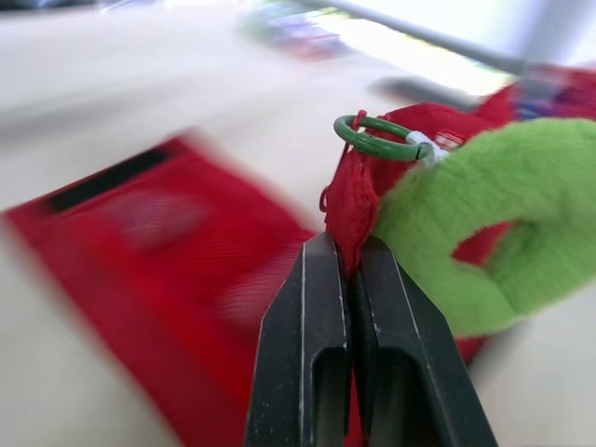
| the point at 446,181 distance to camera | 3.6 inches |
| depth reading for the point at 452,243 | 3.8 inches |
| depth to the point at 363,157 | 3.9 inches |
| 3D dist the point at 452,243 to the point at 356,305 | 1.6 inches |
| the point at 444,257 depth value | 3.9 inches |
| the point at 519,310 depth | 4.3 inches |
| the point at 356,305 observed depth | 2.8 inches |
